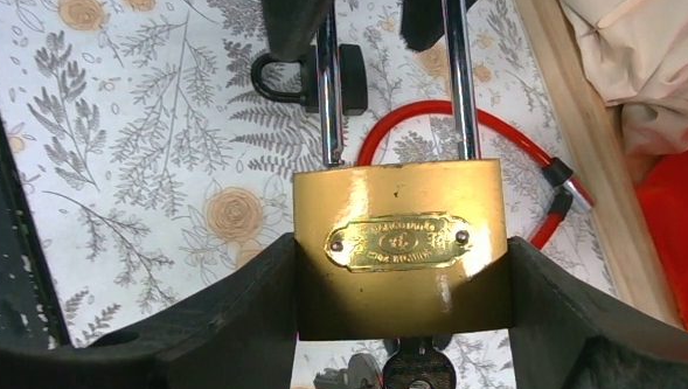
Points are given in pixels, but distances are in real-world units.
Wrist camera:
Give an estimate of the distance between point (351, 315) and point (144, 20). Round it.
Approximately 33 centimeters
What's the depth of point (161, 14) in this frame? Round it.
Approximately 39 centimeters
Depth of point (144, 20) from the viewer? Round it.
Approximately 38 centimeters
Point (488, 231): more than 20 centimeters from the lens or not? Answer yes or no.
No
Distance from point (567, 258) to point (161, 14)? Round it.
Approximately 41 centimeters
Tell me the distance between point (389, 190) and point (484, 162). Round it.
Approximately 3 centimeters
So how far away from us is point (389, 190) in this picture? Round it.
Approximately 13 centimeters
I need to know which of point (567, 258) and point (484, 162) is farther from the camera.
Point (567, 258)
